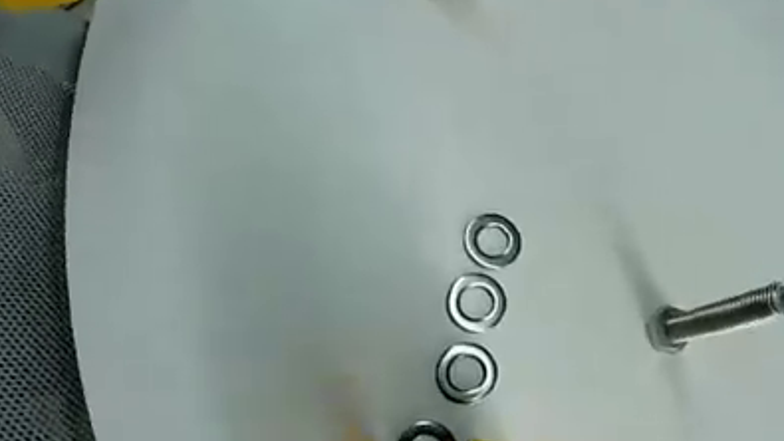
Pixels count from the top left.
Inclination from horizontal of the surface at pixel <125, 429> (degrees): 0 degrees
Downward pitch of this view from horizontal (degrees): 68 degrees
